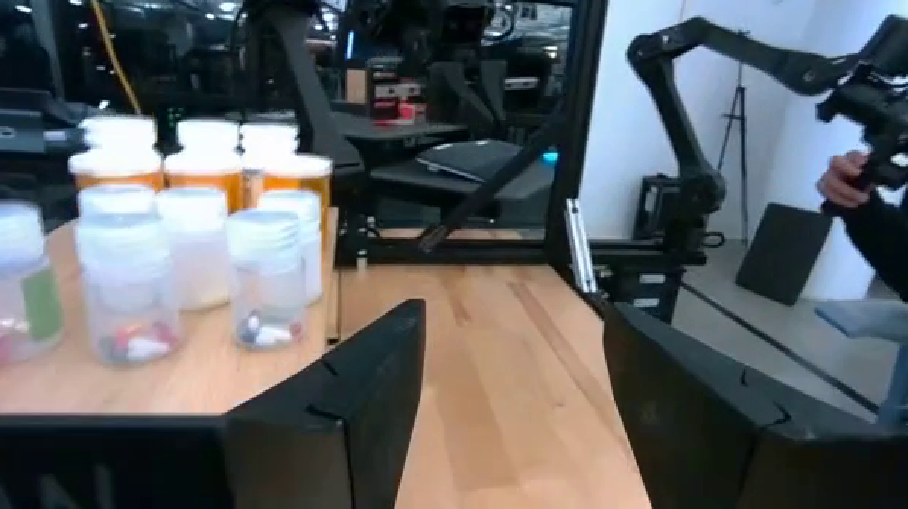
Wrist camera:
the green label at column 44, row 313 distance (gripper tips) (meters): 0.212
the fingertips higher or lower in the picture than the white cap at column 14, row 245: lower
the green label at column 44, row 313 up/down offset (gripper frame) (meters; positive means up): -0.043
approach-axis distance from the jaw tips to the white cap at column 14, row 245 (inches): 3.3
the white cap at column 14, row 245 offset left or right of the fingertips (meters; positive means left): +0.192
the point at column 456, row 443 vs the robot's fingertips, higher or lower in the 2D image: lower
